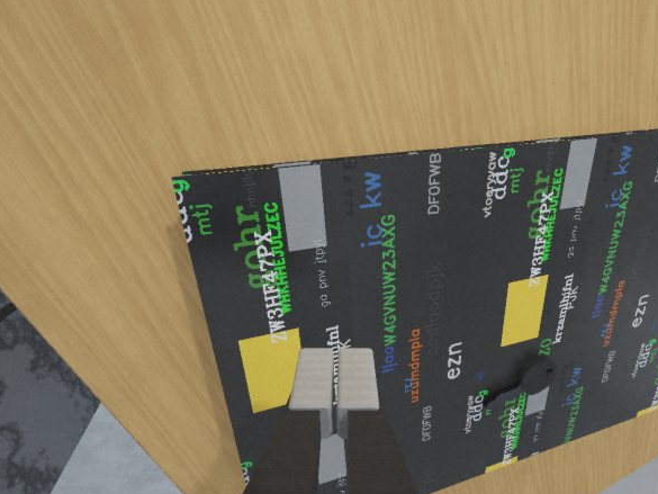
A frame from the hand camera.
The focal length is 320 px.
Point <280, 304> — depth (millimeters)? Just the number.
106
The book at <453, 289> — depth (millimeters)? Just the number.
122
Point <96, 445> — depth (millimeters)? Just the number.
929
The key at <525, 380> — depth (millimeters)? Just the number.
144
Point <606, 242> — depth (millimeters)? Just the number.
135
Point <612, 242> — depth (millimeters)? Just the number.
135
